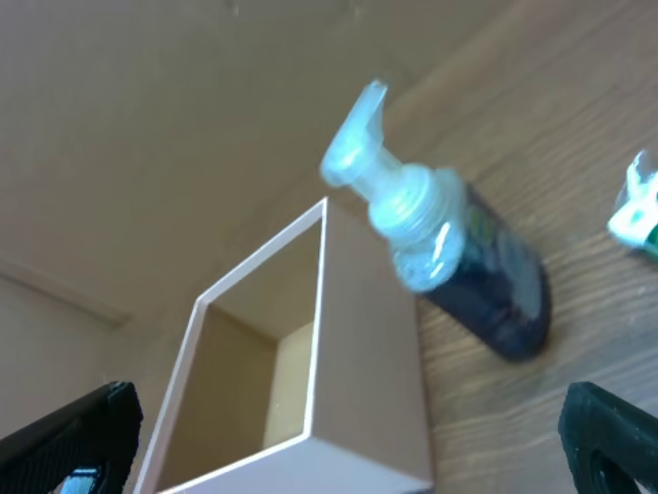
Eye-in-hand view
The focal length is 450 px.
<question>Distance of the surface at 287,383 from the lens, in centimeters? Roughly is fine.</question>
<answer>About 44 cm.</answer>
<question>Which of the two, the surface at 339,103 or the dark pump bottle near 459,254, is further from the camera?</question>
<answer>The surface at 339,103.</answer>
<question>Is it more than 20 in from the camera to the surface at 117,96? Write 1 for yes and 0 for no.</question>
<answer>1</answer>
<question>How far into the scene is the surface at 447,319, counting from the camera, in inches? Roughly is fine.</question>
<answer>About 13 in.</answer>
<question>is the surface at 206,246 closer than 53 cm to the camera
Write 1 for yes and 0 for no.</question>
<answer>0</answer>
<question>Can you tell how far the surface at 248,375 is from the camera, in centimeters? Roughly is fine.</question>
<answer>About 44 cm.</answer>
